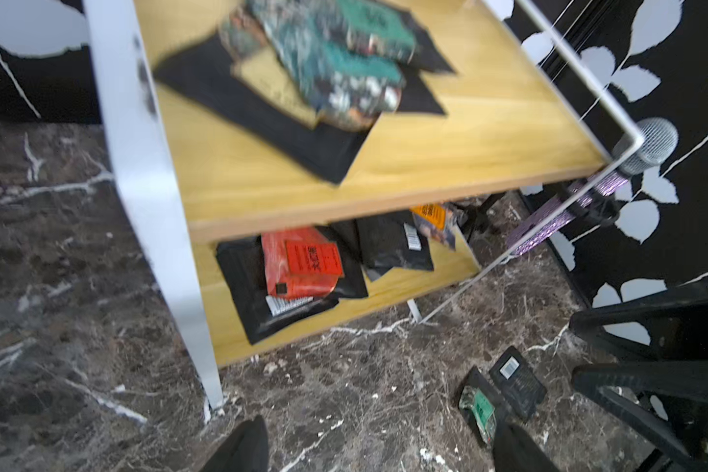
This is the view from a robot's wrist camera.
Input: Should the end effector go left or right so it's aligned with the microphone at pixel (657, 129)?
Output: Pretty sure it's right.
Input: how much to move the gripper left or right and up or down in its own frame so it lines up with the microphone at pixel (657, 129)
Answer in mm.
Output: The gripper should go 280 mm to the right and 40 mm up.
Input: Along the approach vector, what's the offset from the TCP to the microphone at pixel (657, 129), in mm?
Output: I'd say 302 mm.
